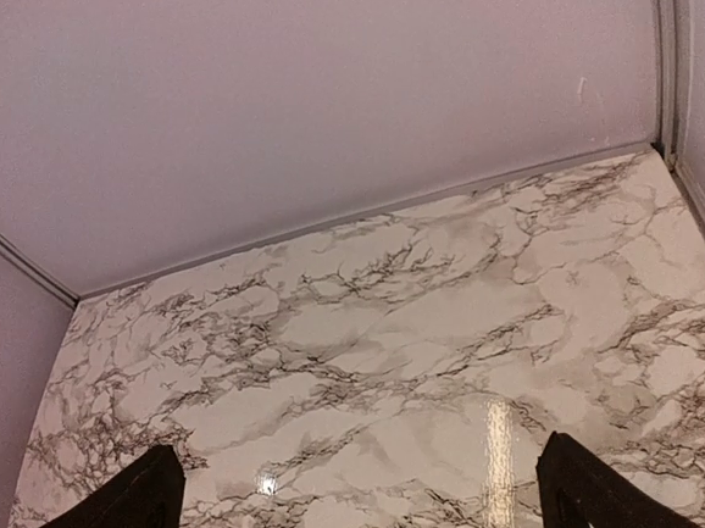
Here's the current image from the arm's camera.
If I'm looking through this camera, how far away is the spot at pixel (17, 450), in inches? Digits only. 25.2
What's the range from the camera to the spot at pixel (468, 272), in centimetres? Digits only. 42.8
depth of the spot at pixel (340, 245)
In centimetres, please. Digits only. 53.8
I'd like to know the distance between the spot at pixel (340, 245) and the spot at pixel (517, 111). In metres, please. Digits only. 0.272
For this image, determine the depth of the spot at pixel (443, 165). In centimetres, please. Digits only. 50.0
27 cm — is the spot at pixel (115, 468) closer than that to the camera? No
